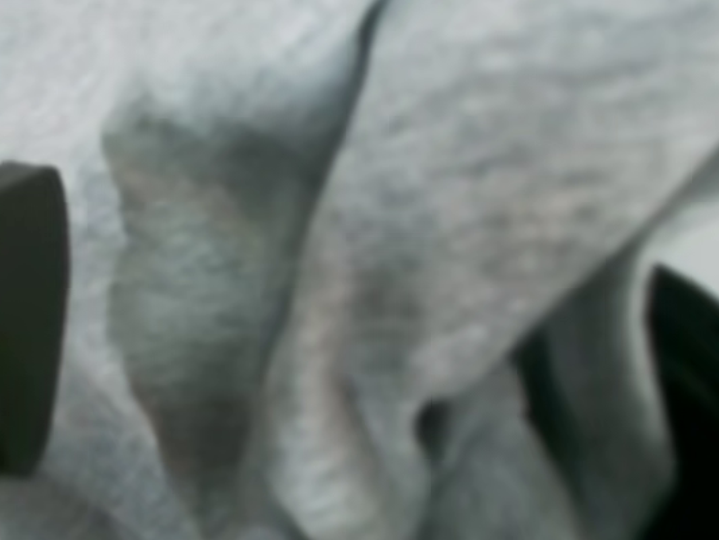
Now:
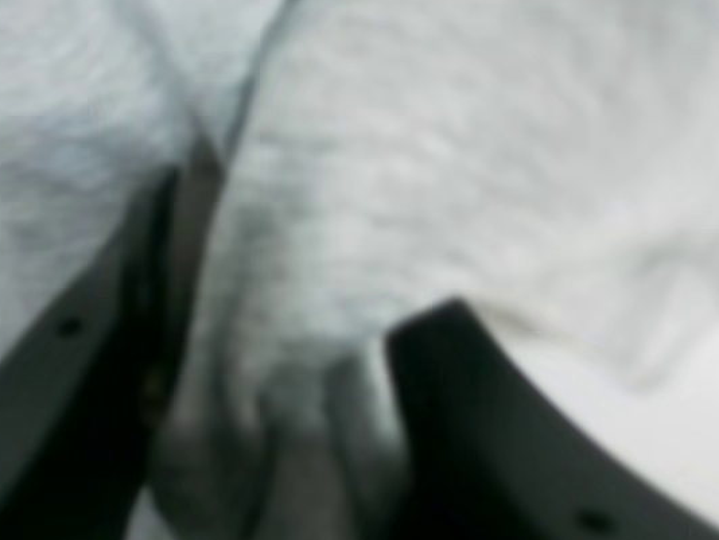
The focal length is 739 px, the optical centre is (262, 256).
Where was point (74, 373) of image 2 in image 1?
on the gripper
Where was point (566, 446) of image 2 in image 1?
on the gripper
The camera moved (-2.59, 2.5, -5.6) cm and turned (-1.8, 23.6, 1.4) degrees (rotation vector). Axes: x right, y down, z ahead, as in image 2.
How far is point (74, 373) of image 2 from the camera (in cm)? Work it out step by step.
Match in image 1: it moves with the camera, so can't triangulate
Depth by eye ≈ 7.7 cm
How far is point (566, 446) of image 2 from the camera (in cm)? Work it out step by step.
Match in image 1: it moves with the camera, so can't triangulate
Depth by eye ≈ 6.8 cm
